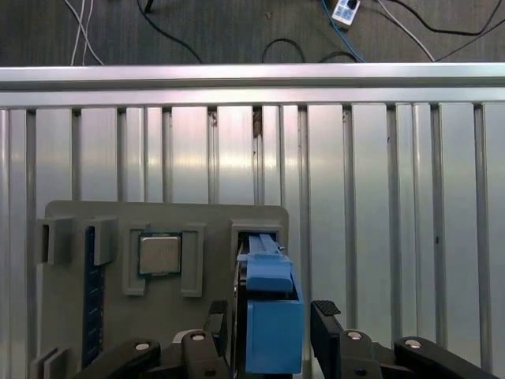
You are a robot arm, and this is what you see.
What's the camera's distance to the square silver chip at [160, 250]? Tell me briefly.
Looking through the camera, the square silver chip at [160, 250] is about 0.254 metres away.
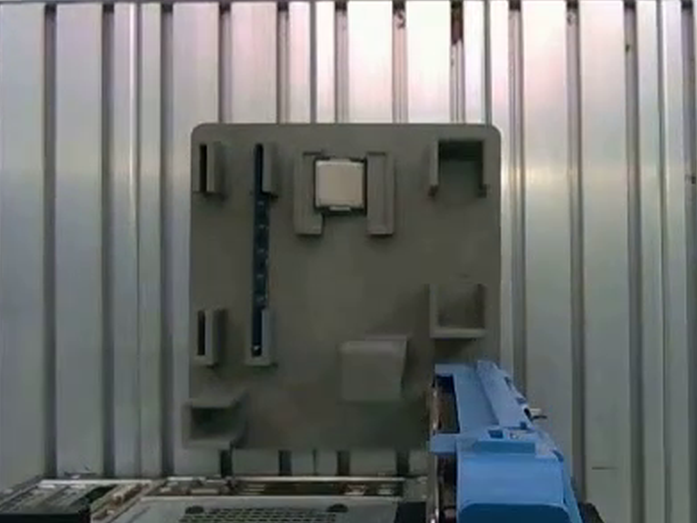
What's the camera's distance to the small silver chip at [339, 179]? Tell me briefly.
Looking through the camera, the small silver chip at [339, 179] is about 0.465 metres away.
